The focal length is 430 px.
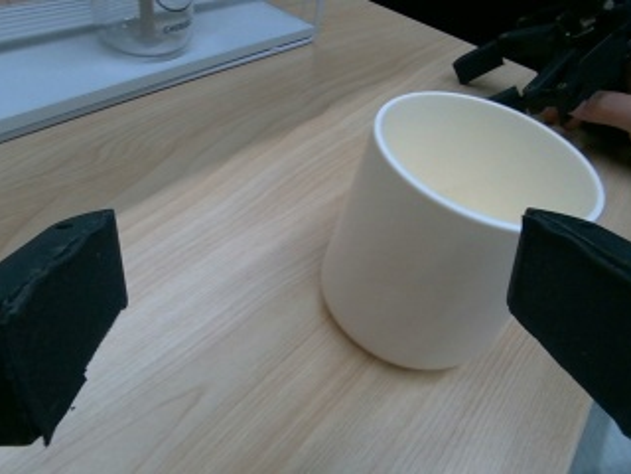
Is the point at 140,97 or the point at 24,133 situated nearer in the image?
the point at 24,133

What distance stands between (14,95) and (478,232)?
0.890ft

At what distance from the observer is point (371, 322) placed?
0.577 feet

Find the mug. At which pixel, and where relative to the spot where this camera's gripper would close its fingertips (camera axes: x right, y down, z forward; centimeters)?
[450,232], offset (3.8, -0.8, 2.1)

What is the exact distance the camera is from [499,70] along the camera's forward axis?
0.460 meters

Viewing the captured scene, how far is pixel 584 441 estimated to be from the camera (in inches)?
7.25

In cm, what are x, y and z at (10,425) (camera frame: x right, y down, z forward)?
(-4.4, 2.7, 5.8)

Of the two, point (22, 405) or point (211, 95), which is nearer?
point (22, 405)

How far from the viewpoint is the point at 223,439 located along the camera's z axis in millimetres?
154

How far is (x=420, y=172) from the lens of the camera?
8.03 inches

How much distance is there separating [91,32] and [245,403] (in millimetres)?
308

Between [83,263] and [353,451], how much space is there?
129 mm

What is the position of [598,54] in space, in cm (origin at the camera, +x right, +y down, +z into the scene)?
(19.5, -12.6, 30.7)

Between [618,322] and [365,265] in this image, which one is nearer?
[618,322]

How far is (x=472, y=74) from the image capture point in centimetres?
41.1

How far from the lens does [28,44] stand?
28.9 centimetres

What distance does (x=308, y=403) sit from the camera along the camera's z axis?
0.170 meters

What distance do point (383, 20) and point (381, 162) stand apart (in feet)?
1.448
